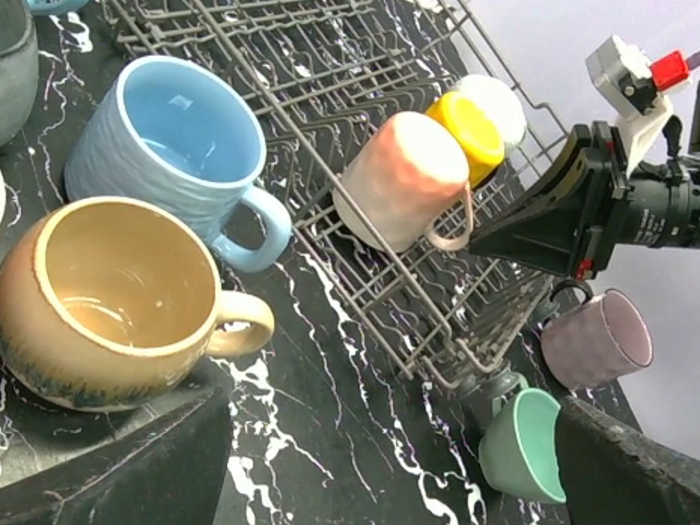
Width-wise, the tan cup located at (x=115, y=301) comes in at 10.5 centimeters.
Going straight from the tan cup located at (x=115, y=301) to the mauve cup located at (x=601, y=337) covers 44.7 centimeters.
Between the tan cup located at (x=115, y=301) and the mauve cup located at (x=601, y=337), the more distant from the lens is the mauve cup.
